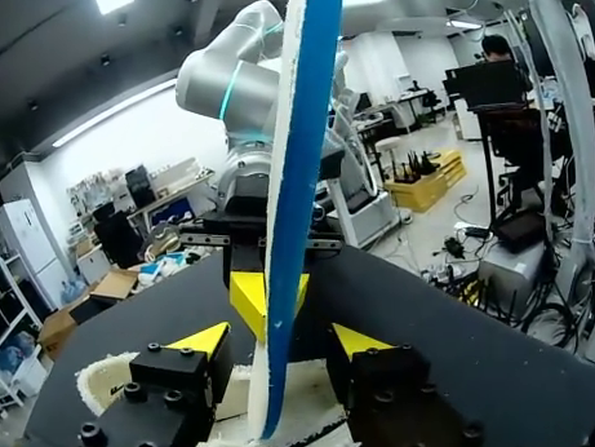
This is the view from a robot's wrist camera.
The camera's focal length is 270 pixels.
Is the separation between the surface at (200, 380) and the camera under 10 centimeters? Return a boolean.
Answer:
true
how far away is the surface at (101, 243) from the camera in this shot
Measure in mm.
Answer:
~2934 millimeters
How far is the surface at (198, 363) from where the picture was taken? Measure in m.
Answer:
~0.072 meters
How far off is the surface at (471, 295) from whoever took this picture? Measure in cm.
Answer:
~105.3 centimeters
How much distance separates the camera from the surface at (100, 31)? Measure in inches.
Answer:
~85.0 inches
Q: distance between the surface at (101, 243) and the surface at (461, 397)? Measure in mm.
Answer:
~3893 millimeters
